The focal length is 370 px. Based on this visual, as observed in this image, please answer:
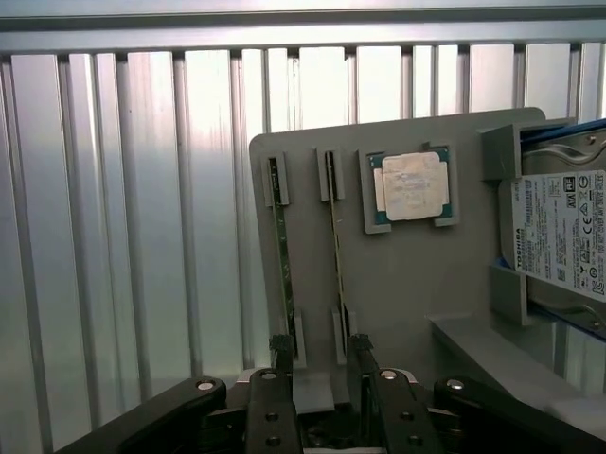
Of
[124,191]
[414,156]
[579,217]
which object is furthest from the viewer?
[124,191]

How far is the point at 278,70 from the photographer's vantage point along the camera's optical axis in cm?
26.0

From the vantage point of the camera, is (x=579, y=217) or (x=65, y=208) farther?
(x=65, y=208)

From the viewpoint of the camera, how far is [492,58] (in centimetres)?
26.1

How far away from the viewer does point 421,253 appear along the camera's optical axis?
264 mm

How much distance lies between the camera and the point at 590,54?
10.34 inches

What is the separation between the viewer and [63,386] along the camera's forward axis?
0.918 ft

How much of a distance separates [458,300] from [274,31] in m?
0.23

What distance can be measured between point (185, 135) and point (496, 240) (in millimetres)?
234

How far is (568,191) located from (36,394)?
37.9 cm

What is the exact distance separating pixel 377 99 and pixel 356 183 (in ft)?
0.20

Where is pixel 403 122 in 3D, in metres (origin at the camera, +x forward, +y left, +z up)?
(0.258, -0.070, 0.076)

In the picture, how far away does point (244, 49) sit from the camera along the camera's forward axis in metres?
0.26

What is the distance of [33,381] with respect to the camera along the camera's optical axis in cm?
27.9

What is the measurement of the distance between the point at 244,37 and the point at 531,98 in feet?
0.68

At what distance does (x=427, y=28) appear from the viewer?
0.26 metres

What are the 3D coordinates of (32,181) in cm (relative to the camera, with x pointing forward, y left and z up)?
(26.5, 19.3, 3.6)

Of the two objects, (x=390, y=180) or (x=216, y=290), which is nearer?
(x=390, y=180)

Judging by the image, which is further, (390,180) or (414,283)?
(414,283)

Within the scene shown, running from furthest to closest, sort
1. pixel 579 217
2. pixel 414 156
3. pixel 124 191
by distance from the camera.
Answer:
pixel 124 191 → pixel 414 156 → pixel 579 217

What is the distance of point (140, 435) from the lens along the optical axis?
0.08 meters

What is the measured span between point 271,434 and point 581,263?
182 millimetres

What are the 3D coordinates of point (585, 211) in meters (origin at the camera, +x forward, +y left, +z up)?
(0.178, -0.137, 0.010)
